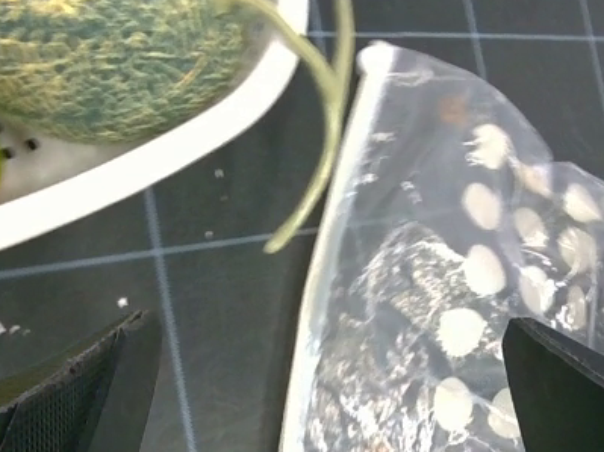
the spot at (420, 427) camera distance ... 314 mm.
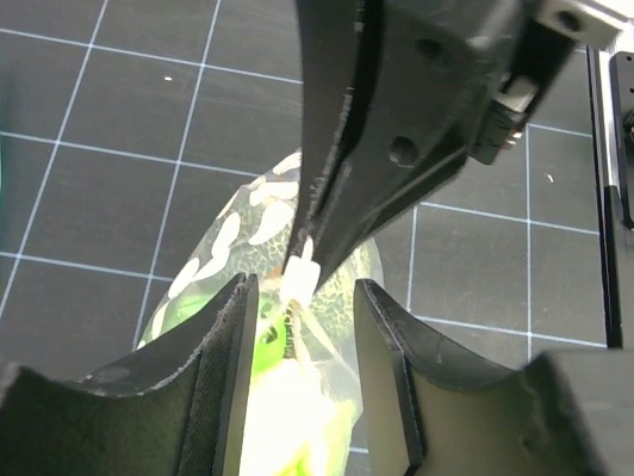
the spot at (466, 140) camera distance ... 152 mm.
